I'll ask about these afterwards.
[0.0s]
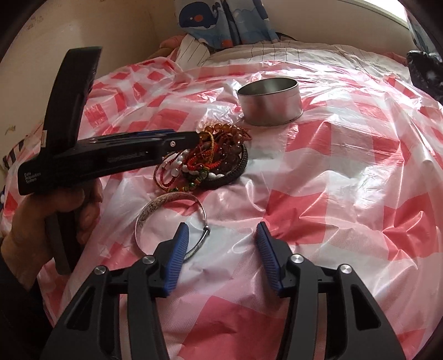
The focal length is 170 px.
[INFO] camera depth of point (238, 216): 0.138 m
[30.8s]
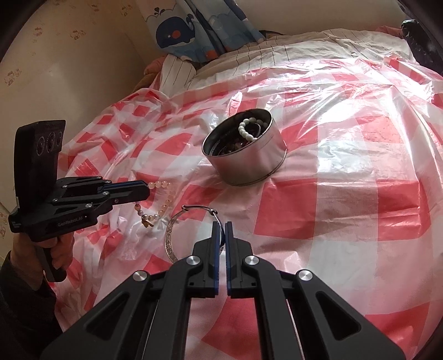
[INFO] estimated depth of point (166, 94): 0.608 m
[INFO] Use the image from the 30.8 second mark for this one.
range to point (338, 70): 0.266 m
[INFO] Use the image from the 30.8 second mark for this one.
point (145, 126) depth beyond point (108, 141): 0.112 m
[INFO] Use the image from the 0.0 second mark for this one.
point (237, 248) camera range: 0.115 m
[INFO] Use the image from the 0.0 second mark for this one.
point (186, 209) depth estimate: 0.153 m
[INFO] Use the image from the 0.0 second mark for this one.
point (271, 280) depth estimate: 0.078 m
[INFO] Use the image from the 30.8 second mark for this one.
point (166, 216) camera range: 0.211 m
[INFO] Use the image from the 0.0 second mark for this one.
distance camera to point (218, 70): 0.475 m
